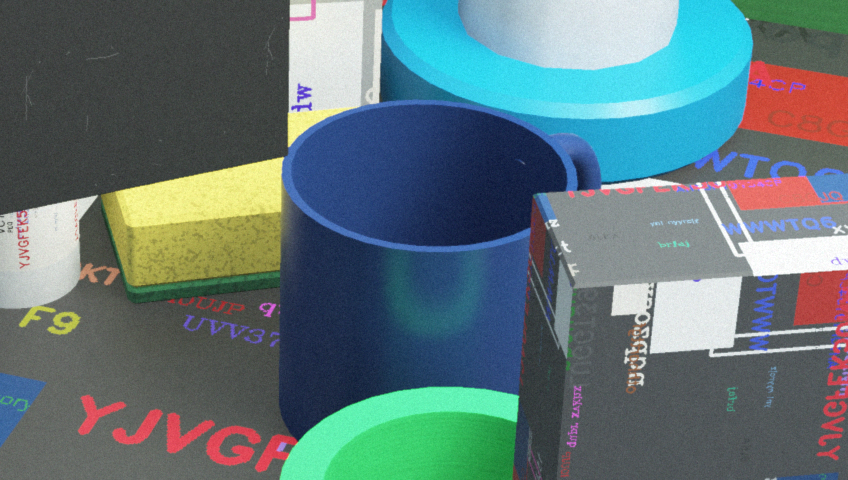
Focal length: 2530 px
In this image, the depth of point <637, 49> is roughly 37.4 inches.
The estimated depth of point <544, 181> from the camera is 31.6 inches.
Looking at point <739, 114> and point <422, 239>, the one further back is point <739, 114>.
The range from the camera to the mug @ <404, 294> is 29.5 inches.
